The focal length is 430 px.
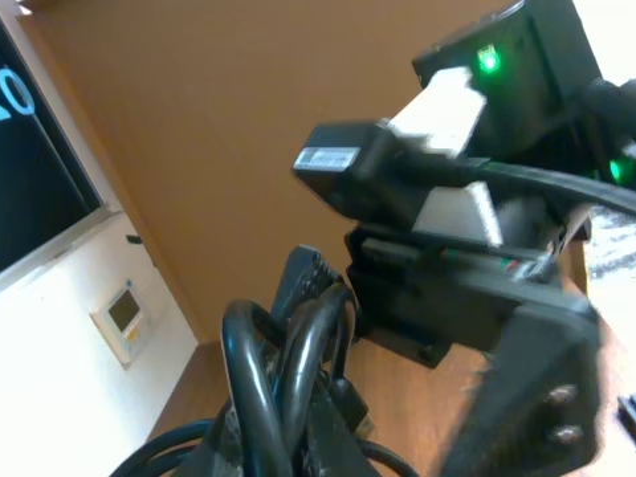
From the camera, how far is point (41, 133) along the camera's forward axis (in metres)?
0.81

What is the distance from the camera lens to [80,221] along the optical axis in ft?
2.76

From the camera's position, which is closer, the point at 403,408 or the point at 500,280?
the point at 500,280

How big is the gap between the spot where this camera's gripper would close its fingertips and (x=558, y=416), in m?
0.10

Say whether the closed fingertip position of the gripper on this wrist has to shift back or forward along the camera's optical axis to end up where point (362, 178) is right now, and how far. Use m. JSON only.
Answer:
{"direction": "forward", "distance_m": 0.054}

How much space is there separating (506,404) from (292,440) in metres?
0.09

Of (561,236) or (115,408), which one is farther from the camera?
(115,408)

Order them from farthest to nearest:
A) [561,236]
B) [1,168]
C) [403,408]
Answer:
[1,168]
[403,408]
[561,236]

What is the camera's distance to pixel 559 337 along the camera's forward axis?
5.13 inches

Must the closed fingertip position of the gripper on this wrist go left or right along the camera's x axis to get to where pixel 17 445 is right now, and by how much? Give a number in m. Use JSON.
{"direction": "left", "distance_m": 0.401}

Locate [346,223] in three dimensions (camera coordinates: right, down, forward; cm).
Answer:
(5.6, -3.1, 88.5)

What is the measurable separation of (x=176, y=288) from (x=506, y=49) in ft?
3.05

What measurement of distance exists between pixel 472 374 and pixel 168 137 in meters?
0.70

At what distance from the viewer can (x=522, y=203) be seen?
204mm

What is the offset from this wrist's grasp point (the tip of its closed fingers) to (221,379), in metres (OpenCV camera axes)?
(-0.194, 0.261, 0.790)

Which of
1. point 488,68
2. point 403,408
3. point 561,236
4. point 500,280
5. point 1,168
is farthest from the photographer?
point 1,168

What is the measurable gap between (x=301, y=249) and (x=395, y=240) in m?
0.05

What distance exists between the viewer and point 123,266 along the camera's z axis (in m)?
0.86

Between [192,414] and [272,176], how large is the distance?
0.49 meters

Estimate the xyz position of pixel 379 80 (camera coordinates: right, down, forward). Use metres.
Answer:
(0.108, -0.280, 0.770)

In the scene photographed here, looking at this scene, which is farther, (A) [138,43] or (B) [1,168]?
(A) [138,43]

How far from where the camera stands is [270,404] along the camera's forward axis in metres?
0.07

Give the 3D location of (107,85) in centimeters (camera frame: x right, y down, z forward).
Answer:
(-41.6, -30.3, 82.2)

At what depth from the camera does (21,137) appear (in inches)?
30.07

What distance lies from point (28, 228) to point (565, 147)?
0.81 metres

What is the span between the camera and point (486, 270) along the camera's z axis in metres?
0.17

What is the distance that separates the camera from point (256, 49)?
76.5 centimetres
